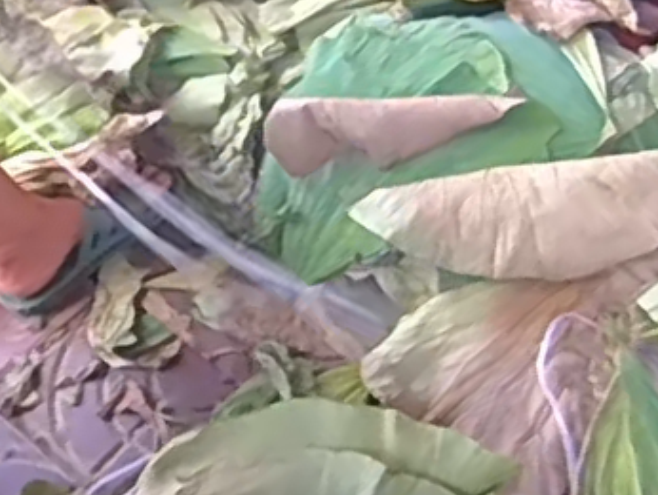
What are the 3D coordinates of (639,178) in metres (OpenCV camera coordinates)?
(0.303, -0.067, 1.020)

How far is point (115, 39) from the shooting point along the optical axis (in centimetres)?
124.1

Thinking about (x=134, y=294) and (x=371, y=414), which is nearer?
(x=371, y=414)

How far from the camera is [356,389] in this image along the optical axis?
1.02 meters

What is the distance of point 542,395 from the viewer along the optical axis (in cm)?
95.3

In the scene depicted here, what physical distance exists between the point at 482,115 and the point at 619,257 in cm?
20.6

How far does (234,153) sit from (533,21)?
370 mm

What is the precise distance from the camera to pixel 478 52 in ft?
3.79

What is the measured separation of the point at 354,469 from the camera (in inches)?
30.99

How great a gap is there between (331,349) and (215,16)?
50.9cm

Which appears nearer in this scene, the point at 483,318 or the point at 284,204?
the point at 483,318

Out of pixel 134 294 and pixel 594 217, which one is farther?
pixel 134 294

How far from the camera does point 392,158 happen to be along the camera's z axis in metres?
1.10

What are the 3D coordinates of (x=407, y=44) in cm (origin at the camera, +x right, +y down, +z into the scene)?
(8.7, -22.3, 115.7)

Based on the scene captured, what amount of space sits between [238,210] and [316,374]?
230 mm

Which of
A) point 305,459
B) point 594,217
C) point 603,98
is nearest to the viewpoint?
point 305,459

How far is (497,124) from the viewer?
1.09 meters

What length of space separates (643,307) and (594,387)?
8.6 cm

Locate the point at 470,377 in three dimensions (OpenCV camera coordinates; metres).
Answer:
(0.134, 0.123, 1.006)

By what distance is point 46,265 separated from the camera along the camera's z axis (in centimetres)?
109.5

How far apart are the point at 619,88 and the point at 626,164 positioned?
0.12 m

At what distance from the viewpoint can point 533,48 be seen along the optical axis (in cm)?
114.2

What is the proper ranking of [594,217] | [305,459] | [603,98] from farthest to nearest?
[603,98] → [594,217] → [305,459]
